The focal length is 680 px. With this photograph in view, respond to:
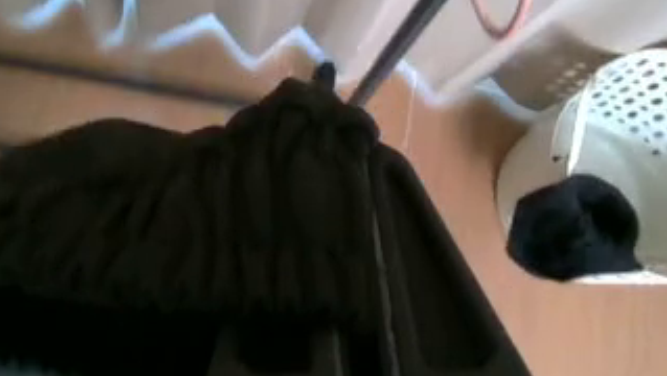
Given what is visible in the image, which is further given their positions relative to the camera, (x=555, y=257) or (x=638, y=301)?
(x=638, y=301)

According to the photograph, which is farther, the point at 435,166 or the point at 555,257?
the point at 435,166

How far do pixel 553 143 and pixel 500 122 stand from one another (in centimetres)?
34.2

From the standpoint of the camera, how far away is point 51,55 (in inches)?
49.51

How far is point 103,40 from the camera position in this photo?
1.286 meters

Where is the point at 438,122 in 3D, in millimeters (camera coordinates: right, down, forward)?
(207, -133, 1393)

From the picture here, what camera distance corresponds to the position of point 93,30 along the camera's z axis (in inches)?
50.57

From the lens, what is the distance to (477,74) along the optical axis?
1.271m

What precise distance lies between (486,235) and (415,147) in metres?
0.221

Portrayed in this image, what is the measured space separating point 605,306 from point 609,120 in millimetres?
369

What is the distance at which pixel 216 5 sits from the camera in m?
1.232

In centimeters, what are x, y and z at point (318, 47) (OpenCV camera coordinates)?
(-3.1, -27.6, 133.4)

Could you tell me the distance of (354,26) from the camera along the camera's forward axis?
115.5cm

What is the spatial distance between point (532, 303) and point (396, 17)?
62.5 cm

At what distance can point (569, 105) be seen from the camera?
3.541 feet

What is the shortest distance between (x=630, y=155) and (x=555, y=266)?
468 millimetres

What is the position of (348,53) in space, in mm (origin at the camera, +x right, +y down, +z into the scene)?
(24, -247, 1252)

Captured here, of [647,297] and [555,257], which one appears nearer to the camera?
[555,257]

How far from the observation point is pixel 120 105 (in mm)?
1265

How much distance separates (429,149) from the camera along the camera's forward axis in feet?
4.514

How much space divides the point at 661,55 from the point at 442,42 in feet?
1.167
